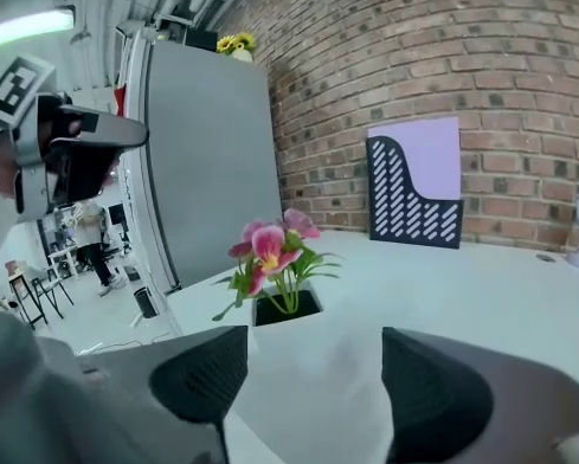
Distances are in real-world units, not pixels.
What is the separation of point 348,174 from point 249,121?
450mm

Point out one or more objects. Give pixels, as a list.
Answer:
- flowers (274,256)

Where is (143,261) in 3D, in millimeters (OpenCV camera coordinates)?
(-431, 80, 456)

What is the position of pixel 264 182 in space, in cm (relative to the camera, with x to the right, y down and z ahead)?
(-10.7, -20.8, 74.9)

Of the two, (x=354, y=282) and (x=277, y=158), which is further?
(x=277, y=158)

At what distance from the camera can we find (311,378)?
0.145 metres

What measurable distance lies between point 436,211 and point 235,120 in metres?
0.741

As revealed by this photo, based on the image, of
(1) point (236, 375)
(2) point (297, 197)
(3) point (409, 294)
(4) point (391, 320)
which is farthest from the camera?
(2) point (297, 197)

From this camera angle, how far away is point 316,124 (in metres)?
0.660

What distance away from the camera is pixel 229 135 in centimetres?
61.3

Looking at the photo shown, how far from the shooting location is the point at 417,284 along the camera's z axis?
0.259 meters

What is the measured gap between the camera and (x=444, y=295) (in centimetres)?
21.2

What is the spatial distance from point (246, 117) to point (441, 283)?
81.6cm

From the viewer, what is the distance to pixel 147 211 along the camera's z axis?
17.67 inches

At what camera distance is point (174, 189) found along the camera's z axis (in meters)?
0.506

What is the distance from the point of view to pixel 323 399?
121 mm

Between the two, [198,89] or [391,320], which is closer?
[391,320]

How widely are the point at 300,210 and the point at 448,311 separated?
71.5cm
